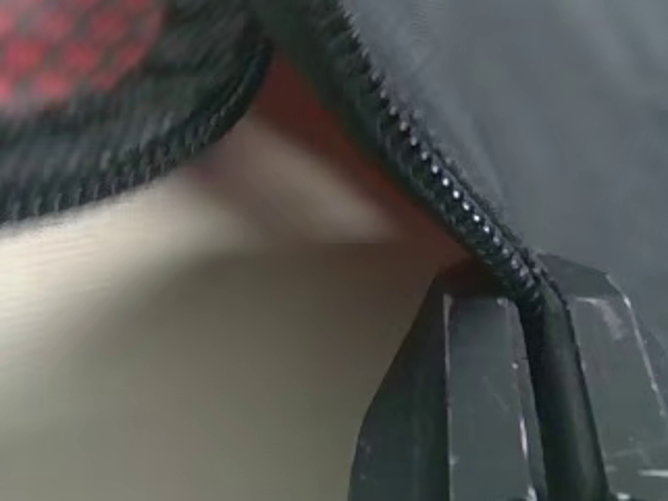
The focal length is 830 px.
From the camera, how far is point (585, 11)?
14.2 centimetres

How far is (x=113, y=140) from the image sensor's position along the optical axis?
0.094 meters

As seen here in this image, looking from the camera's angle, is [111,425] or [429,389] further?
[111,425]

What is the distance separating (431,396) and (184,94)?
1.97 inches

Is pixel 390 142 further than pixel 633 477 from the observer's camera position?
Yes

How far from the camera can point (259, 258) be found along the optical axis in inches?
4.26

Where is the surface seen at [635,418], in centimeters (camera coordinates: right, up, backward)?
(2.5, -1.4, -6.5)

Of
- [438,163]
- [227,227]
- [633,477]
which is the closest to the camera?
[633,477]

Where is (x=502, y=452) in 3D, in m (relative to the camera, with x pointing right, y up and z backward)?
(0.013, -0.016, -0.062)

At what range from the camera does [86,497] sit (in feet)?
0.309

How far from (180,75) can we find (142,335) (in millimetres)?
31

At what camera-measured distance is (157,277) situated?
0.340 feet

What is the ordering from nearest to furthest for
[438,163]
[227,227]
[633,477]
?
[633,477] < [438,163] < [227,227]

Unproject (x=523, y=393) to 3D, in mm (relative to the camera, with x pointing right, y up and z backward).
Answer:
(16, -12, -68)

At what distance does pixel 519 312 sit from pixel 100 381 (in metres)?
0.050

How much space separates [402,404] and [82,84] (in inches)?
2.13

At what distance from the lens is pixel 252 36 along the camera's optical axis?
0.103 metres

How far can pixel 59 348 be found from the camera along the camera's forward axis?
97mm

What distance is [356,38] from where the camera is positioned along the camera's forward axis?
83mm

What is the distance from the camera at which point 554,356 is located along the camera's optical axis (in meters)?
0.072

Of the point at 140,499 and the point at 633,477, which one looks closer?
the point at 633,477

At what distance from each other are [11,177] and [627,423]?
0.066 metres
